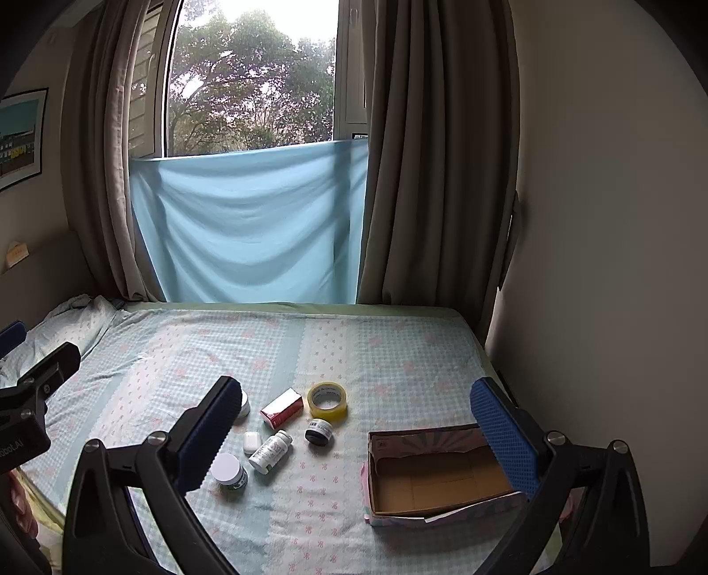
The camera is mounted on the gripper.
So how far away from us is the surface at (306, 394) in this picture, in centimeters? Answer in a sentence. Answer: In camera coordinates, the surface at (306, 394) has a depth of 68.2cm.
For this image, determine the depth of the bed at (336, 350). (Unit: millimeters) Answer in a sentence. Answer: The depth of the bed at (336, 350) is 833mm.
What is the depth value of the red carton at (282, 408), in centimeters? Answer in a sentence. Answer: The red carton at (282, 408) is at a depth of 59.6cm.
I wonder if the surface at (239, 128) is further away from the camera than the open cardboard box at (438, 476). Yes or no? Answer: yes
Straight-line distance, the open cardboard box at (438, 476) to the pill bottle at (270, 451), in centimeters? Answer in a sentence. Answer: Between the open cardboard box at (438, 476) and the pill bottle at (270, 451), the distance is 35.8cm.
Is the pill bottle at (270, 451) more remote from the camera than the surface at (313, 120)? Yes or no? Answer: no
